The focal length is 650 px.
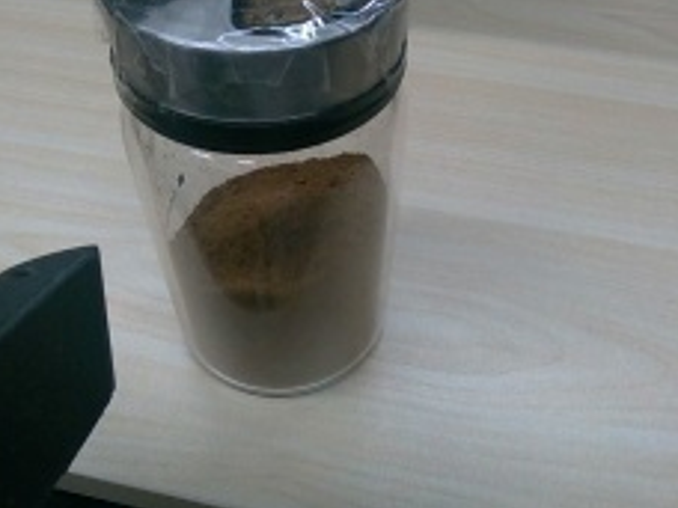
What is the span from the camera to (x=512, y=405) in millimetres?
196

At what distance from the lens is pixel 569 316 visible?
217 mm

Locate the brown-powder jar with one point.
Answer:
(254, 150)

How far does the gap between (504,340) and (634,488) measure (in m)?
0.056

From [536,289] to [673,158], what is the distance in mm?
101

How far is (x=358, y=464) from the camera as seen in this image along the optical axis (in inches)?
7.28

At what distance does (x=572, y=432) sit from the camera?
190 mm

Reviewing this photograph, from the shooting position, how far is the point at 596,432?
0.190m

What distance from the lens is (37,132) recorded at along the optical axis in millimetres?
278

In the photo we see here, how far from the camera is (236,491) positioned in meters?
0.180

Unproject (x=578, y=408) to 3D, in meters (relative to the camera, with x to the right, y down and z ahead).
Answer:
(0.072, 0.047, 0.195)

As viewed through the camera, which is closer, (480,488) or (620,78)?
(480,488)

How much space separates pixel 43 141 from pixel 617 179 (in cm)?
24.0

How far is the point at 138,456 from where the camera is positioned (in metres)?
0.187

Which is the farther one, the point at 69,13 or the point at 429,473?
the point at 69,13

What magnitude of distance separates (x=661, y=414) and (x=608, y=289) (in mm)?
47

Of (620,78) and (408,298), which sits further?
(620,78)

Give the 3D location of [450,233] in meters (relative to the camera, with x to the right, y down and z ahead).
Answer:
(0.042, -0.008, 0.242)
